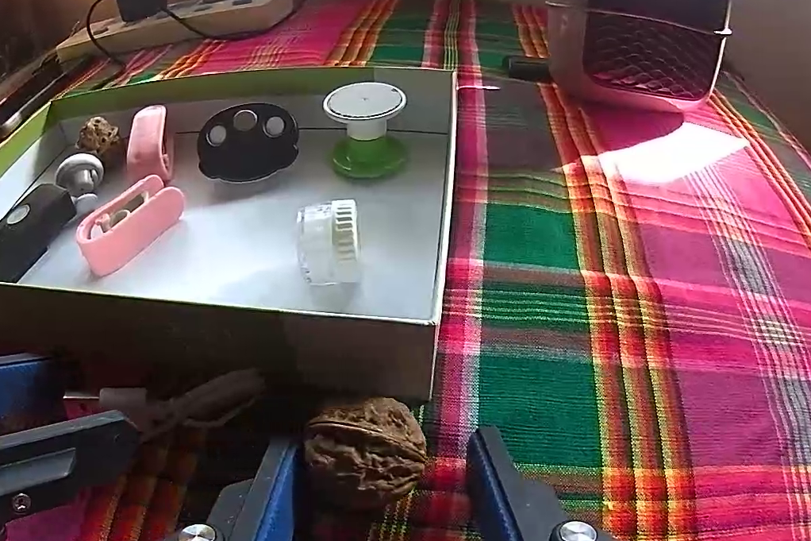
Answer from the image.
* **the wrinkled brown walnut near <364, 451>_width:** 1.1 inches
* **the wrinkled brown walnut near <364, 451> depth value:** 4.3 inches
